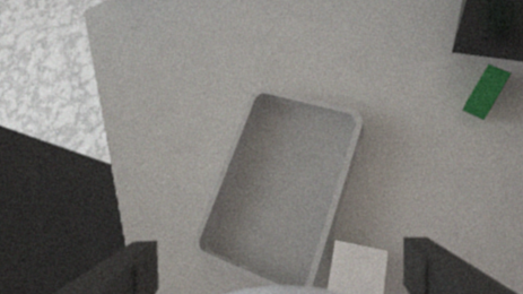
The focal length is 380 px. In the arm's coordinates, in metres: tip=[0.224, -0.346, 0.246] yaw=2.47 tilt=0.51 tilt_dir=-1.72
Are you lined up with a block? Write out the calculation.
Block: at (486, 92)
Spot straight below the gripper: (346, 262)
Gap right in the picture ≈ 0.139 m
Gap up in the picture ≈ 0.148 m
Picture right, in the arm's axes = (cos(yaw), sin(yaw)) = (cos(2.47), sin(2.47)) = (-0.783, 0.622)
Picture up, in the arm's axes = (-sin(yaw), cos(yaw)) = (-0.622, -0.783)
Move = gap right × picture right + gap up × picture up = 0.139 × (-0.783, 0.622) + 0.148 × (-0.622, -0.783) = (-0.201, -0.029) m
New position = tip + move = (0.224, -0.346) + (-0.201, -0.029) = (0.023, -0.375) m
Distance to move = √((-0.201)² + (-0.029)²) = 0.203 m
Lined up (within 0.02 m)? 0.203 ≥ 0.02, so no
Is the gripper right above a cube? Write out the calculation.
Cube: at (358, 271)
Spot straight below the gripper: (346, 262)
Gap right in the picture ≈ 0.010 m
Gap up in the picture ≈ -0.008 m
Picture right, in the arm's axes = (cos(yaw), sin(yaw)) = (cos(2.47), sin(2.47)) = (-0.783, 0.622)
Picture up, in the arm's axes = (-sin(yaw), cos(yaw)) = (-0.622, -0.783)
Move = gap right × picture right + gap up × picture up = 0.010 × (-0.783, 0.622) + (-0.008) × (-0.622, -0.783) = (-0.003, 0.012) m
New position = tip + move = (0.224, -0.346) + (-0.003, 0.012) = (0.221, -0.334) m
Distance to move = √((-0.003)² + 0.012²) = 0.012 m
Lined up (within 0.02 m)? 0.012 < 0.02, so yes
